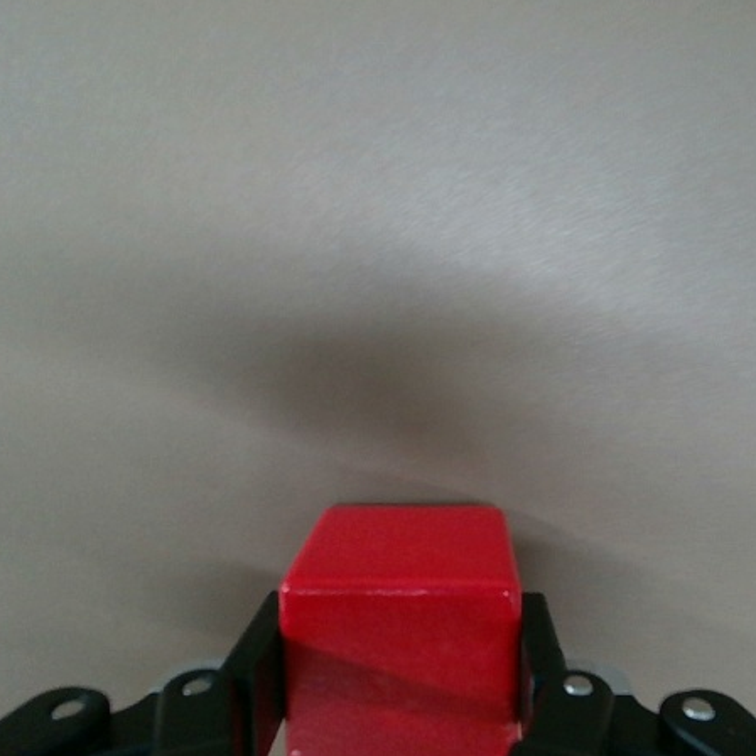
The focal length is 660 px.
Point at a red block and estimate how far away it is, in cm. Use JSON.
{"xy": [400, 596], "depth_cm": 13.5}
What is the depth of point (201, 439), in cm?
18.1
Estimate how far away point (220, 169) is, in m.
0.169
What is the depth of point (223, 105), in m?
0.167
